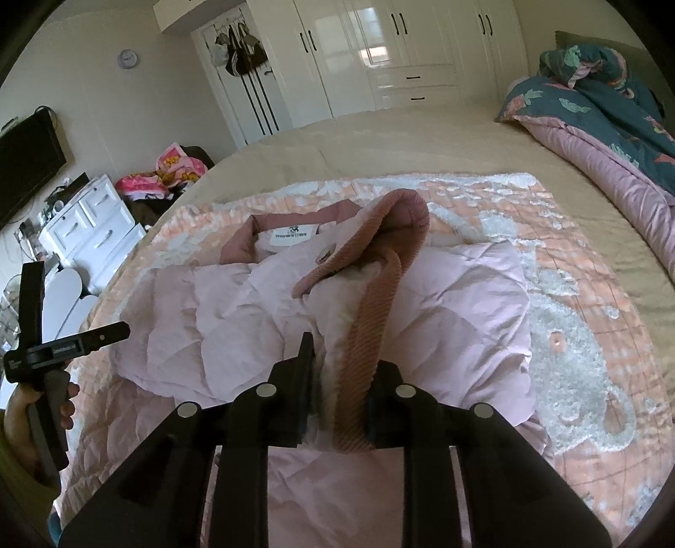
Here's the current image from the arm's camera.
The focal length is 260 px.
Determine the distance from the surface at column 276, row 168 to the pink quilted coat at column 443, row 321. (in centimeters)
74.3 centimeters.
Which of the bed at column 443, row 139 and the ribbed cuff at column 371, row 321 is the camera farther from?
The bed.
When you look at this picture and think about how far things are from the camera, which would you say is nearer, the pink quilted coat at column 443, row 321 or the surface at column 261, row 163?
The pink quilted coat at column 443, row 321.
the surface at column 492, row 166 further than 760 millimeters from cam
No.
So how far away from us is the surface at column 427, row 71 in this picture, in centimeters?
159.4 centimeters.
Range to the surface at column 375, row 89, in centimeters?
181.0 centimeters.
